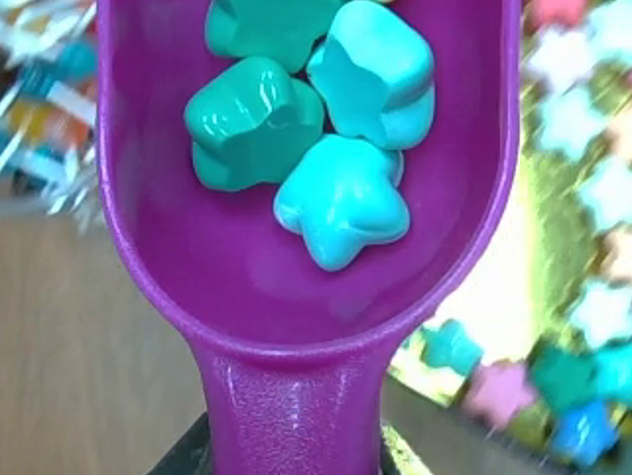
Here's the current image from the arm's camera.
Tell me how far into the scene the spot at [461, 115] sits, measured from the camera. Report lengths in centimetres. 11.8 cm from the camera.
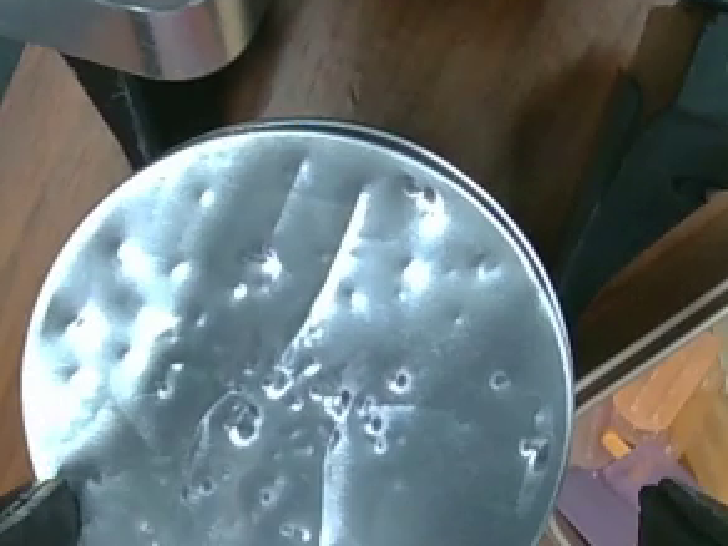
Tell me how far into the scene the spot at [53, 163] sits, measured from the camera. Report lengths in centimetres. 24.5 cm from the camera.
